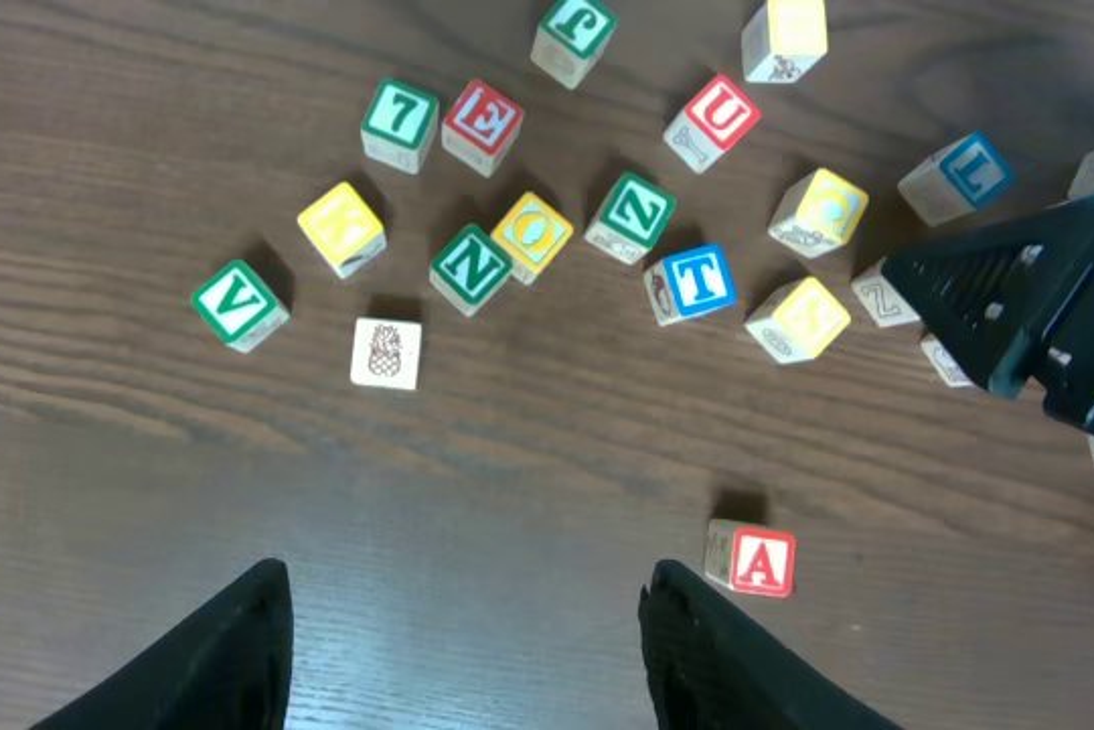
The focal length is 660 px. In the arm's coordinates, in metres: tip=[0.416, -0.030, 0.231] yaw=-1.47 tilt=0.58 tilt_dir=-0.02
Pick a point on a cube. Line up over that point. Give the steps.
Cube: pixel (716, 118)
Spot straight below the gripper: (421, 491)
Gap right in the image ≈ 0.141 m
Gap up in the image ≈ 0.184 m
Image right, in the arm's axes = (cos(yaw), sin(yaw)) = (cos(-1.47), sin(-1.47)) = (0.101, -0.995)
Image up, in the arm's axes = (-sin(yaw), cos(yaw)) = (0.995, 0.101)
Move = gap right * image right + gap up * image up = 0.141 * (0.101, -0.995) + 0.184 * (0.995, 0.101) = (0.197, -0.122) m
New position = tip + move = (0.416, -0.030) + (0.197, -0.122) = (0.613, -0.152) m
Distance to move = sqrt(0.197^2 + (-0.122)^2) = 0.232 m
Lined up already (within 0.02 m)? 0.232 >= 0.02, so no
